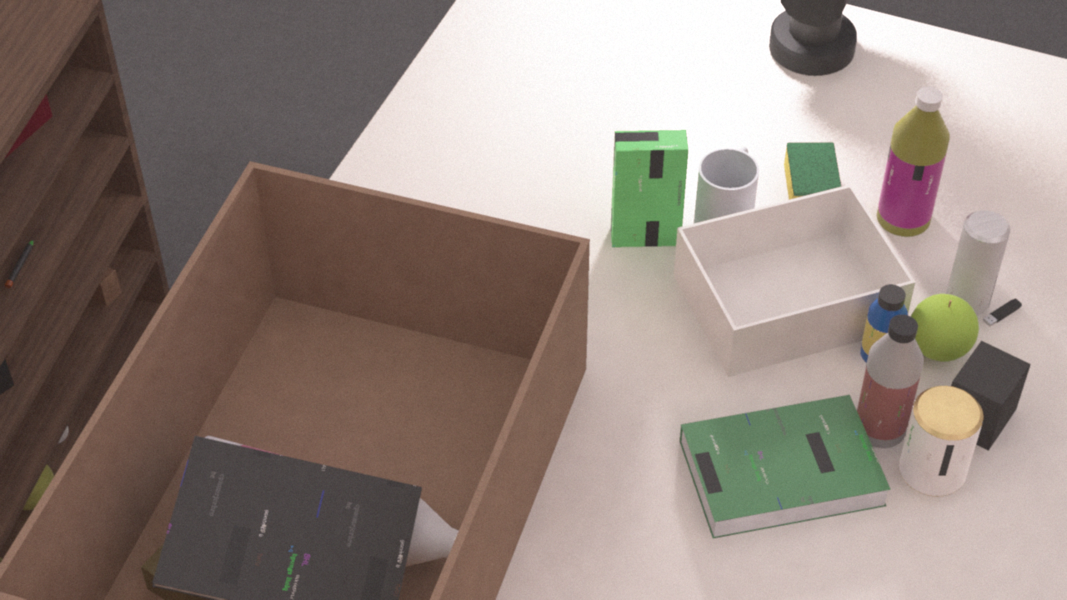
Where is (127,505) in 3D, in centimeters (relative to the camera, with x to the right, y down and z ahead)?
(-42.8, 21.7, 187.2)

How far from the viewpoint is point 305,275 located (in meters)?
2.10

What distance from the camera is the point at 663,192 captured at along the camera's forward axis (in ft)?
7.03

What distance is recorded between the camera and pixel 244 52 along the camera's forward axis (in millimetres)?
3544

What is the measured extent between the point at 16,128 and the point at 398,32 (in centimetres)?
128.8

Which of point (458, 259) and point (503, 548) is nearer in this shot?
point (503, 548)

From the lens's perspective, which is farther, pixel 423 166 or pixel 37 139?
pixel 37 139

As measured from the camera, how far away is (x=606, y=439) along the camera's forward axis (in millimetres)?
2011

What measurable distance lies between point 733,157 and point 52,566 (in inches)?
37.93

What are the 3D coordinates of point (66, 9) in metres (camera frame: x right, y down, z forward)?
(-0.677, -0.421, 2.572)

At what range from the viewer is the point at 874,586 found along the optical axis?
1.88 m

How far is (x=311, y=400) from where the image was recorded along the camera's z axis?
2047 millimetres

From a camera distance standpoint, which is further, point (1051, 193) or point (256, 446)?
point (1051, 193)

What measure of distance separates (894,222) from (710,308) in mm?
299

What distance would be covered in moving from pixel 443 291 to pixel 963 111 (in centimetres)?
79.5

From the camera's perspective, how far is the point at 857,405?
2043 millimetres

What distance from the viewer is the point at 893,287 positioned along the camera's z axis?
2022 mm
